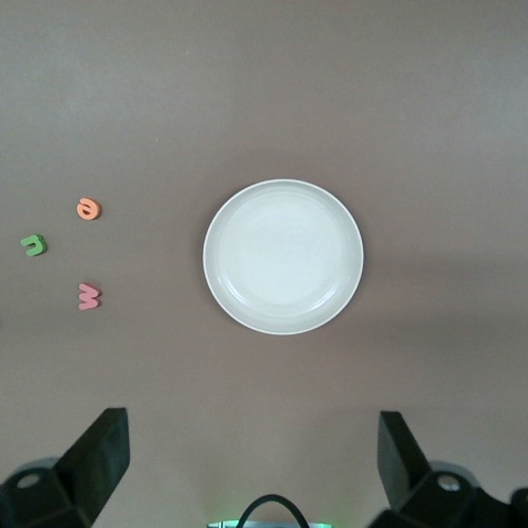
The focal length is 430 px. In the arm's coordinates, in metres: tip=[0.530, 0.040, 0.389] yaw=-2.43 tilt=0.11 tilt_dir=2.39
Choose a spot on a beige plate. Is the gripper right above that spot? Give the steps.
Beige plate: at (283, 256)
Going straight down, the gripper lands at: (270, 245)
Gap right in the image ~ 0.017 m
Gap up in the image ~ -0.015 m
Image right, in the arm's axes = (cos(yaw), sin(yaw)) = (cos(-2.43), sin(-2.43)) = (-0.757, -0.653)
Image up, in the arm's axes = (-sin(yaw), cos(yaw)) = (0.653, -0.757)
Move = gap right * image right + gap up * image up = 0.017 * (-0.757, -0.653) + (-0.015) * (0.653, -0.757) = (-0.023, 0.000) m
New position = tip + move = (0.530, 0.040) + (-0.023, 0.000) = (0.507, 0.040) m
Distance to move = sqrt((-0.023)**2 + 0.000**2) = 0.023 m
Lined up (within 0.02 m)? 0.023 >= 0.02, so no
